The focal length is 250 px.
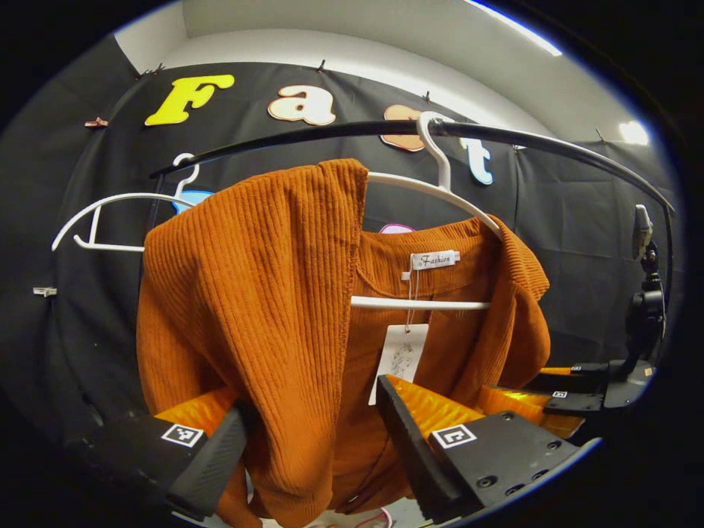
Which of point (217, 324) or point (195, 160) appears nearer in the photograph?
point (217, 324)

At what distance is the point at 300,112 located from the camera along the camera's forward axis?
2.169 feet

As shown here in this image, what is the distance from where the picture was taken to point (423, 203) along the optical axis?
29.86 inches

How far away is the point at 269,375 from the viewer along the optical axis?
88mm

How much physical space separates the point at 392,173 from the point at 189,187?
2.107 ft

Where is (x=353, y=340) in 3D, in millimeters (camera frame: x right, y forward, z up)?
(2, 182, -69)

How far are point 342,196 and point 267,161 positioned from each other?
65.0cm

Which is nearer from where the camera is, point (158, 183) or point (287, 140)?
point (287, 140)

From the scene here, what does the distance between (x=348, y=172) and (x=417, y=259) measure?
0.366 feet

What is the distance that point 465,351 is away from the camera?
214 mm

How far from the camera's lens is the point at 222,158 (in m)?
0.592

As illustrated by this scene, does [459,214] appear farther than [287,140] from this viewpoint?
Yes

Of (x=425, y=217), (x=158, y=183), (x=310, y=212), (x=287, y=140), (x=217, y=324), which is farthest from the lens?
(x=425, y=217)

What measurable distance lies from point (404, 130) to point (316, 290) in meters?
0.184

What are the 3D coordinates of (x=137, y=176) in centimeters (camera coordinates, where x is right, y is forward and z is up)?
(-68.6, 50.3, 34.0)

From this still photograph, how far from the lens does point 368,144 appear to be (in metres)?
0.715

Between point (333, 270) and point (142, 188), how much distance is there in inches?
31.90

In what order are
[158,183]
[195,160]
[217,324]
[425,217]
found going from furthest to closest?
[425,217] → [158,183] → [195,160] → [217,324]

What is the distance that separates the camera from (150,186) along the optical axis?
0.522 meters

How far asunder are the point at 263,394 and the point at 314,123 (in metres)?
0.844

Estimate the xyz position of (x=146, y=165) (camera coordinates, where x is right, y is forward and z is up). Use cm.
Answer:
(-66.1, 51.1, 38.2)

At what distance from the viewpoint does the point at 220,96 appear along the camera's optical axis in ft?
1.900

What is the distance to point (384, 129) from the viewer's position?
0.631 feet
